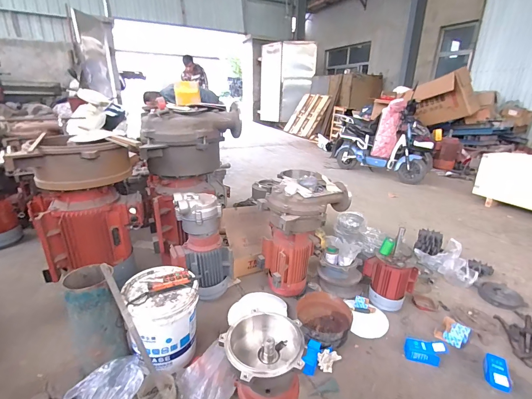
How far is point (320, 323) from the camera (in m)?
1.24
